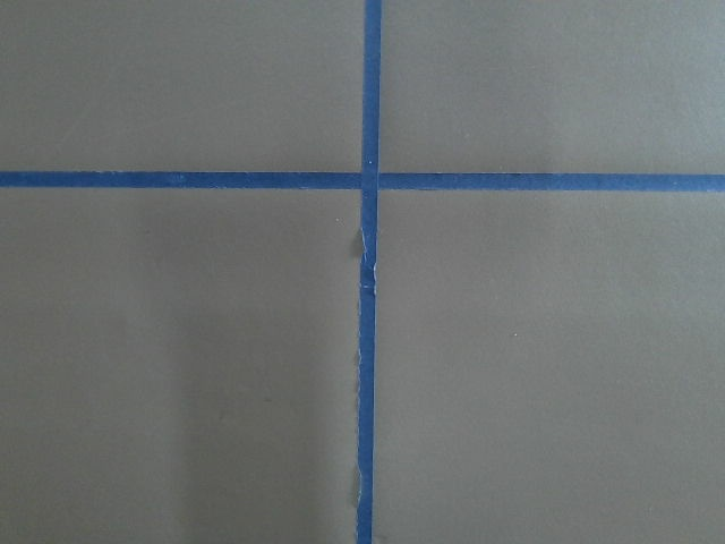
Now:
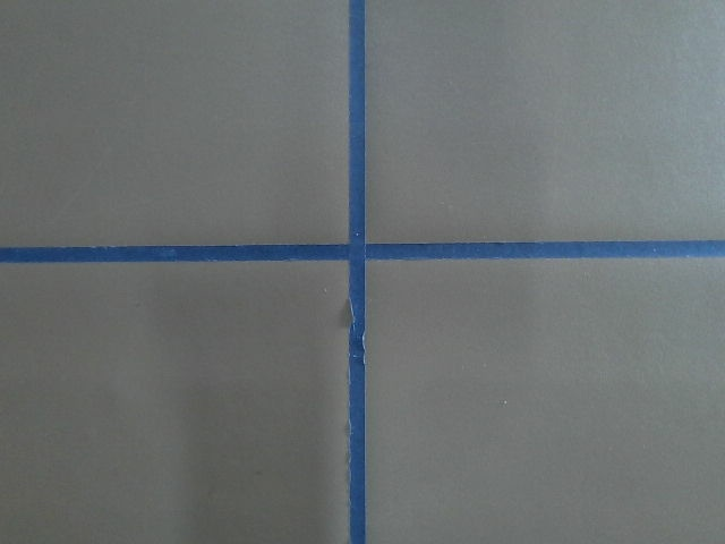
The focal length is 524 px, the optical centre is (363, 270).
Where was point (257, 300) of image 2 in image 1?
[268, 229]
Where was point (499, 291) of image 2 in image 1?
[513, 224]
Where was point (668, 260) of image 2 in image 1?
[689, 194]
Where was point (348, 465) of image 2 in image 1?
[357, 393]
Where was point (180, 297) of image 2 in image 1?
[190, 224]
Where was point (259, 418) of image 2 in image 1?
[270, 347]
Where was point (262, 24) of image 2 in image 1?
out of view
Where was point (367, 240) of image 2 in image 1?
[380, 169]
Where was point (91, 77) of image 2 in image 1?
out of view
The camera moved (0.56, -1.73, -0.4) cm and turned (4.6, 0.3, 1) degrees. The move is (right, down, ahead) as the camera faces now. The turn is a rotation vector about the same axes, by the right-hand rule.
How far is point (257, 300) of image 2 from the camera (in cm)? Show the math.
In image 1: (268, 229)
Lens distortion: small
Without the rotation = (268, 229) rotated by (-4.6, -0.3, -1) degrees = (265, 273)
Parallax in y = 273 - 300 = -27 px
Pixels from centre = 273 - 270 = 3 px
Depth = (focal length × move down - pixels from centre × move ahead) / parallax = (524 × (-1.73) - 3 × (-0.4)) / (-27) = (-906.52 - (-1.2)) / (-27) = -905.32 / (-27) = 33.5 cm
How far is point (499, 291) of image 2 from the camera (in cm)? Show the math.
In image 1: (513, 224)
Lens distortion: small
Without the rotation = (513, 224) rotated by (-4.6, -0.3, -1) degrees = (509, 264)
Parallax in y = 264 - 291 = -27 px
Pixels from centre = 264 - 270 = -6 px
Depth = (focal length × move down - pixels from centre × move ahead) / parallax = (524 × (-1.73) - (-6) × (-0.4)) / (-27) = (-906.52 - 2.4) / (-27) = -908.92 / (-27) = 33.7 cm
